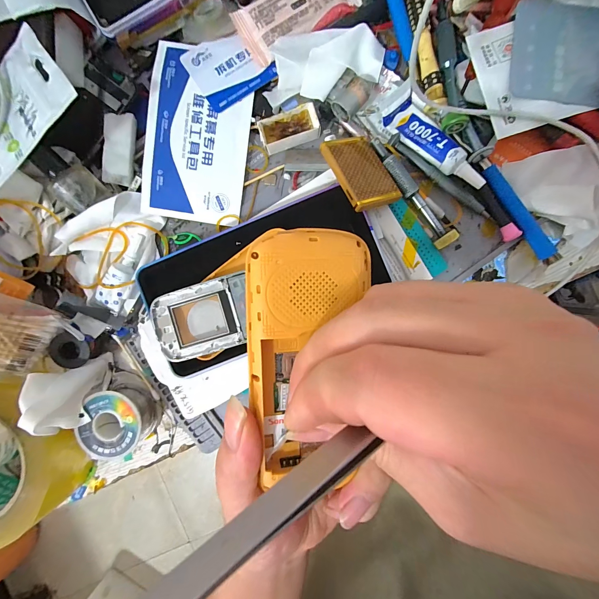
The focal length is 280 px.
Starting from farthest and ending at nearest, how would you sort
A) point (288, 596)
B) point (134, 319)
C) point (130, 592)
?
point (130, 592) → point (134, 319) → point (288, 596)

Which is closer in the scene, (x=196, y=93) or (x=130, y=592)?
(x=196, y=93)

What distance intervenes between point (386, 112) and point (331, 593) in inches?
16.42

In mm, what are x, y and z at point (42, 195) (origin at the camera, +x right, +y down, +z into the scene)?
(-212, -87, 230)

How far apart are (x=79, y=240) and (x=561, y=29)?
0.404m

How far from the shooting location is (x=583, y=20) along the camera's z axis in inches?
7.69

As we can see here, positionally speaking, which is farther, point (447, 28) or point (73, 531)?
point (73, 531)

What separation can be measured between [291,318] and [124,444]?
20.3 centimetres

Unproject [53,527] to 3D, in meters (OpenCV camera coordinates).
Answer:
(-0.920, 0.851, 1.063)

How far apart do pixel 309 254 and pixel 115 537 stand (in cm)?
156.2

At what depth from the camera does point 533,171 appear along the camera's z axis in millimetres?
215

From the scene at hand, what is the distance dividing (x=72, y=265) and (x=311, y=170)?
0.223m

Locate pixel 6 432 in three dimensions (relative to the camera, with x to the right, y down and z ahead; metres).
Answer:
(-0.219, 0.099, 0.212)

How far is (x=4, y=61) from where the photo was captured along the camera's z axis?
19.5cm

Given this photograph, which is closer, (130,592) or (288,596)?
(288,596)

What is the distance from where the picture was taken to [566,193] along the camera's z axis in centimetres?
20.9

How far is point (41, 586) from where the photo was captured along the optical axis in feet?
3.433

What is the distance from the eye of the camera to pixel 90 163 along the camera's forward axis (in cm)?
23.9

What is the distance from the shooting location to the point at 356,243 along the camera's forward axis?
0.375 feet

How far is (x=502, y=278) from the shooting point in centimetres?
23.3

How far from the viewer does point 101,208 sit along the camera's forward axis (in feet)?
0.725

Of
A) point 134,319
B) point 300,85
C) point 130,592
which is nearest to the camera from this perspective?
point 300,85

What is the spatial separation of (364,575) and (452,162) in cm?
33.9
